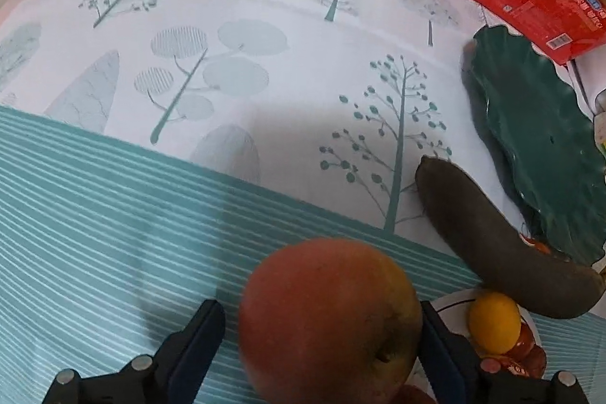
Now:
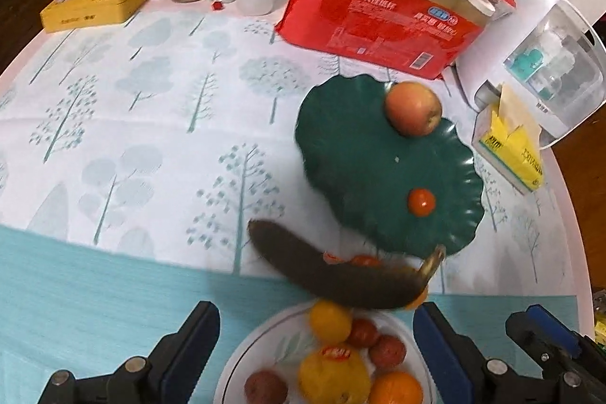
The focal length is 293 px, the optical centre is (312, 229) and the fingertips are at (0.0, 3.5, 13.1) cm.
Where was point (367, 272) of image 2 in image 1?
[557, 268]
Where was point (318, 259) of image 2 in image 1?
[513, 237]
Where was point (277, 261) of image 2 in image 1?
[462, 226]
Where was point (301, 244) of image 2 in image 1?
[493, 210]
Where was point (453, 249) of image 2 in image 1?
[594, 259]
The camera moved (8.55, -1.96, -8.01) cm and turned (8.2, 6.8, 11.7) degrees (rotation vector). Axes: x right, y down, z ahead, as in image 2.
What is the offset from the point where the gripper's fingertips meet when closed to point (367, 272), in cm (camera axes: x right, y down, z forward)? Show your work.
Match in image 1: (557, 268)
Lens distortion: too large to triangulate
Depth by eye ≈ 21.0 cm
Right of the camera = (x - centre x) * depth / focal length = (367 - 312) * 21.0 / 293 = 3.9 cm
Down from the camera = (y - centre y) * depth / focal length = (272 - 229) * 21.0 / 293 = 3.1 cm
From the fingertips = (right, down, depth) - fingertips = (3.9, 3.1, 21.0) - (0.0, 3.5, 13.1) = (3.9, -0.4, 7.9) cm
Is that point where the fingertips would close? no
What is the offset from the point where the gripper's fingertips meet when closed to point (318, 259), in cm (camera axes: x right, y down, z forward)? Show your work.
Match in image 1: (513, 237)
Lens distortion: too large to triangulate
Depth by eye ≈ 21.7 cm
Right of the camera = (x - centre x) * depth / focal length = (318 - 312) * 21.7 / 293 = 0.4 cm
Down from the camera = (y - centre y) * depth / focal length = (259 - 229) * 21.7 / 293 = 2.2 cm
From the fingertips = (right, down, depth) - fingertips = (0.4, 2.2, 21.7) - (0.0, 3.5, 13.1) = (0.4, -1.3, 8.6) cm
Is that point where the fingertips would close? no
